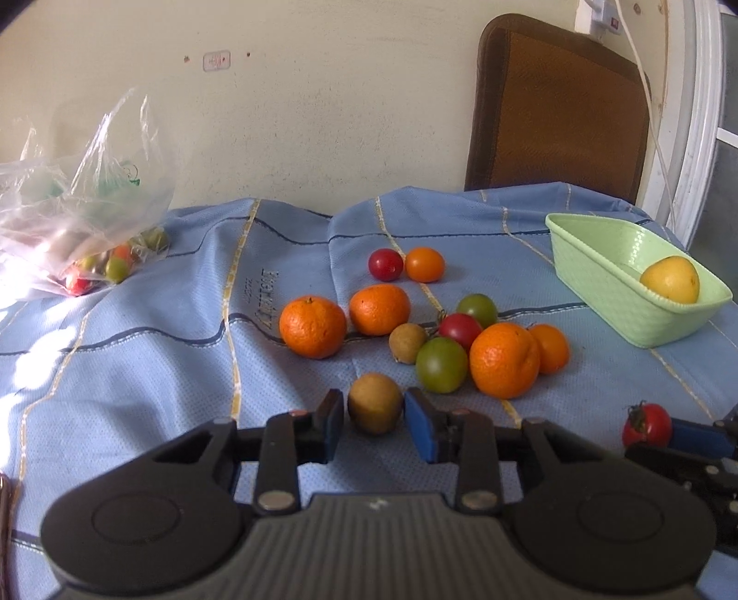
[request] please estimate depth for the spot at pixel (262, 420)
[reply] 15.6 cm
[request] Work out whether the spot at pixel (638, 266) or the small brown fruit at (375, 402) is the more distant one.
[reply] The spot at pixel (638, 266)
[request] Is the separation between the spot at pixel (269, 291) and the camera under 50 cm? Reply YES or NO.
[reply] YES
